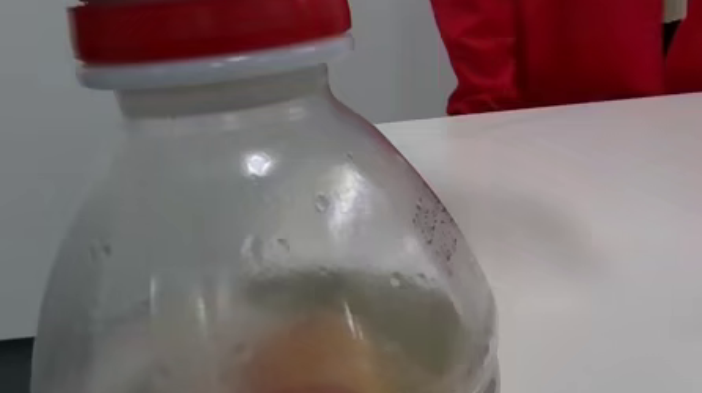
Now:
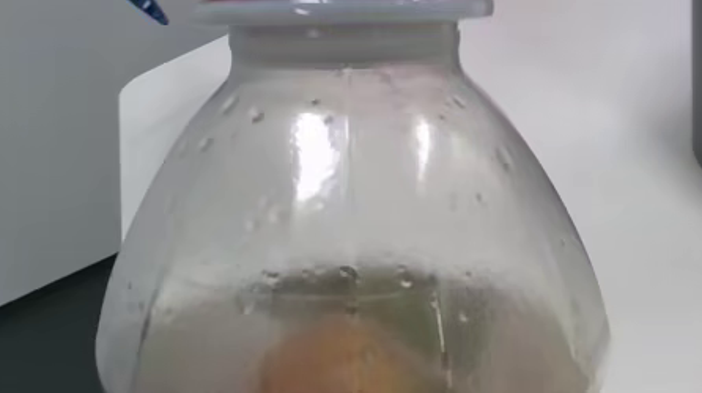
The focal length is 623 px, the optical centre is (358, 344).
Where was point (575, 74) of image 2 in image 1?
out of view
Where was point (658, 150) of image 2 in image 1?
out of view
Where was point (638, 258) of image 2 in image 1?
out of view
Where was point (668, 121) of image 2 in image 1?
out of view
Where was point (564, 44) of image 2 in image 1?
out of view
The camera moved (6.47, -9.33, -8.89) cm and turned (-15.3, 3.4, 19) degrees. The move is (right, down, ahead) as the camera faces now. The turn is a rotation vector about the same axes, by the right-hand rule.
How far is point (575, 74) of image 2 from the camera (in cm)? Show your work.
In image 1: out of view, so can't triangulate
Depth by eye ≈ 52.3 cm
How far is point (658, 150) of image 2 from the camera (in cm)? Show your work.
In image 1: out of view, so can't triangulate
Depth by eye ≈ 43.6 cm
